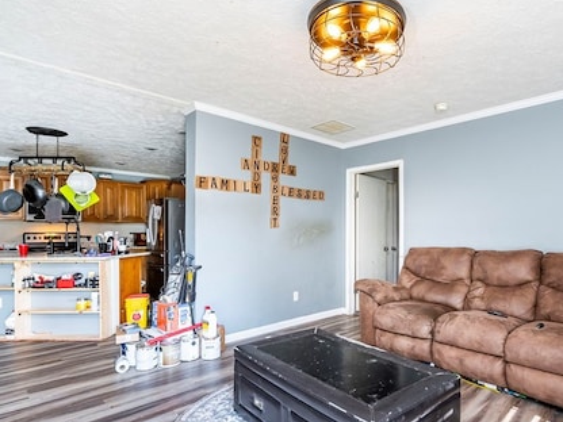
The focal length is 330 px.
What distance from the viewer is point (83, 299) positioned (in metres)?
4.20

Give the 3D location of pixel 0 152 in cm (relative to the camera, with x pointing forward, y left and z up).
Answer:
(592, 419, 85)

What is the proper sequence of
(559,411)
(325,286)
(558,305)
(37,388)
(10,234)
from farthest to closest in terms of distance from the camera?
(10,234) > (325,286) > (37,388) > (558,305) > (559,411)

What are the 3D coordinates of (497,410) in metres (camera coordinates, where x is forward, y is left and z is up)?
(1.90, -1.47, -1.36)

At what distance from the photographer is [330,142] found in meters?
4.65

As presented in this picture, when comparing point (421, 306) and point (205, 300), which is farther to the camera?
point (205, 300)

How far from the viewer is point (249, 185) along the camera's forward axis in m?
3.89

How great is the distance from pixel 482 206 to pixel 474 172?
39 centimetres

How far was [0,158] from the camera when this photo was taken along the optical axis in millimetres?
6205

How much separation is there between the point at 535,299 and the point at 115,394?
11.1 ft

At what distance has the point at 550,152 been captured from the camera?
9.07 feet

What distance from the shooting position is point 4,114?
4173mm

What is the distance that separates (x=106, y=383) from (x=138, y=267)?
7.35ft

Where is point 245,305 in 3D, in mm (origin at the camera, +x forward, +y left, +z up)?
(3756, 366, -1083)

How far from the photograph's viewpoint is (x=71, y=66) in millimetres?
2989

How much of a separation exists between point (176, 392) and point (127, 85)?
8.66 feet

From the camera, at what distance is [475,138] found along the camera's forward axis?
10.9 ft

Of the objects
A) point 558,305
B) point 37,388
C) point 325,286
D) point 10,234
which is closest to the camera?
point 558,305

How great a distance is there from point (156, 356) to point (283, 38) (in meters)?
2.82

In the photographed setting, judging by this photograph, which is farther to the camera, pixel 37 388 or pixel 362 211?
pixel 362 211

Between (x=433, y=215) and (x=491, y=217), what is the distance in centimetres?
66

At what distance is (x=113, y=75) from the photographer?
3.09 metres
